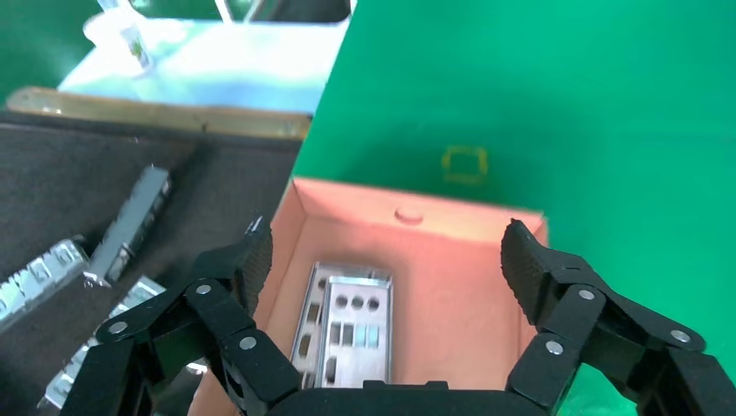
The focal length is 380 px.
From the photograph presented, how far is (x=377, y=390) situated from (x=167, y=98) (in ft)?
2.042

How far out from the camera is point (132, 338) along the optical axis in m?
0.092

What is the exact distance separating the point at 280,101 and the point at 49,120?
30.5 cm

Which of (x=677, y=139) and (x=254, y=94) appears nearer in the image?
(x=677, y=139)

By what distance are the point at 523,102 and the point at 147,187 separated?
1.294 ft

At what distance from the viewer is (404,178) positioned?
0.333 meters

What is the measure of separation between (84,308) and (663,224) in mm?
503

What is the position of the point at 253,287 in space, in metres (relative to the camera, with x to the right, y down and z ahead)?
(-0.040, 0.026, 0.131)

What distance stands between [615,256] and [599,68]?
0.722 feet

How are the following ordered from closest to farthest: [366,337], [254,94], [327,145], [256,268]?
[256,268] < [366,337] < [327,145] < [254,94]

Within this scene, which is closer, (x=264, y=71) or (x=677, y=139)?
(x=677, y=139)

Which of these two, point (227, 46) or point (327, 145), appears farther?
point (227, 46)

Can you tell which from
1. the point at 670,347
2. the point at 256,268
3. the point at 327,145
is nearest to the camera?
the point at 670,347

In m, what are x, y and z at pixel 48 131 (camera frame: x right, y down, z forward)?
(-0.423, -0.108, 0.494)

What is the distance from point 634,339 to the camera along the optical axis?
0.324ft

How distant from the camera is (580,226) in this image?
0.295 metres

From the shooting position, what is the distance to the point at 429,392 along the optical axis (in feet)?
0.238

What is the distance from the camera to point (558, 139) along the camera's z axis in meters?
0.344

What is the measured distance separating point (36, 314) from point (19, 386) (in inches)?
2.50

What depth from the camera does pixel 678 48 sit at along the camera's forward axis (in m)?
0.393

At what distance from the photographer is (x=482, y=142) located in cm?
34.8

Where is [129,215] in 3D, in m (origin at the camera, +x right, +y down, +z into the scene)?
(-0.239, 0.003, 0.374)

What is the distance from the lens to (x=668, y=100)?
0.357 m
